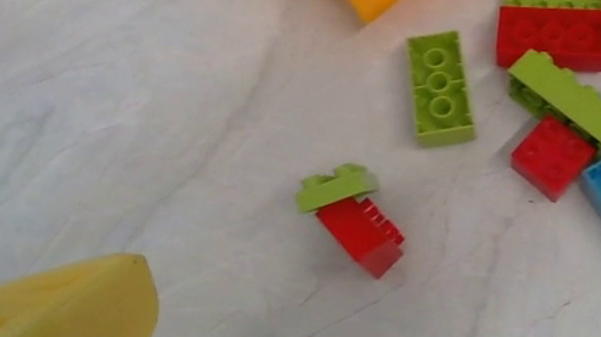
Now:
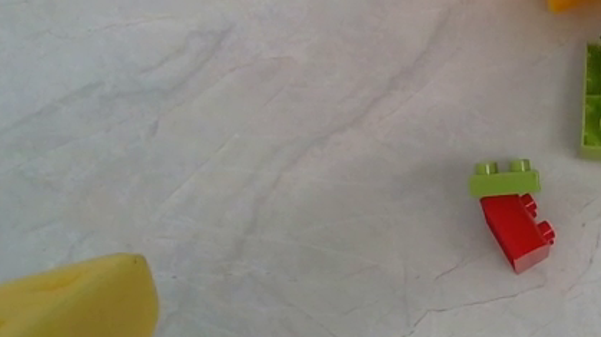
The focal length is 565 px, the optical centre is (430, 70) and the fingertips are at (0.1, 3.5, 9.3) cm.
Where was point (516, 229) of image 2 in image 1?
[357, 233]
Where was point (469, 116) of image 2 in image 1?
[309, 139]
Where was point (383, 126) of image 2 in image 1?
[226, 170]
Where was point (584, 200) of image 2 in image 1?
[429, 190]
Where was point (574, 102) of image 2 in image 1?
[404, 99]
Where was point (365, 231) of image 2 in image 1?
[222, 279]
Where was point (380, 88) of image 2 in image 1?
[217, 133]
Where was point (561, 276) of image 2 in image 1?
[419, 269]
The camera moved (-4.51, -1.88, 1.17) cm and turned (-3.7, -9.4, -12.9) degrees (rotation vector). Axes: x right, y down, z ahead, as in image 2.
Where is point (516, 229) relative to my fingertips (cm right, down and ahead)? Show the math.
Match in image 1: (357, 233)
Lens distortion: small
Without the rotation = (357, 233) rotated by (3.7, 9.4, 12.9) degrees = (420, 183)
Disparity in x = 420 - 516 = -96 px
Pixels from centre = 420 - 430 = -10 px
Depth = (focal length * move right - pixels from centre * move ahead) / disparity = (565 * (-4.51) - (-10) * 1.17) / (-96) = (-2548.15 - (-11.7)) / (-96) = -2536.45 / (-96) = 26.4 cm
Right of the camera = (x - centre x) * depth / focal length = (516 - 430) * 26.4 / 565 = 4.0 cm
Down from the camera = (y - centre y) * depth / focal length = (229 - 70) * 26.4 / 565 = 7.4 cm
Offset = (right, down, depth) - fingertips = (4.0, 7.4, 26.4) - (0.1, 3.5, 9.3) = (3.9, 3.9, 17.1) cm
Between the fingers? no
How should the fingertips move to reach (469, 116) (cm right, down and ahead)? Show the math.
Match in image 1: (309, 139)
Lens distortion: small
Without the rotation = (309, 139) rotated by (3.7, 9.4, 12.9) degrees = (395, 84)
Disparity in x = 395 - 469 = -74 px
Pixels from centre = 395 - 430 = -35 px
Depth = (focal length * move right - pixels from centre * move ahead) / disparity = (565 * (-4.51) - (-35) * 1.17) / (-74) = (-2548.15 - (-40.95)) / (-74) = -2507.2 / (-74) = 33.9 cm
Right of the camera = (x - centre x) * depth / focal length = (469 - 430) * 33.9 / 565 = 2.3 cm
Down from the camera = (y - centre y) * depth / focal length = (116 - 70) * 33.9 / 565 = 2.8 cm
Offset = (right, down, depth) - fingertips = (2.3, 2.8, 33.9) - (0.1, 3.5, 9.3) = (2.2, -0.7, 24.6) cm
Between the fingers? no
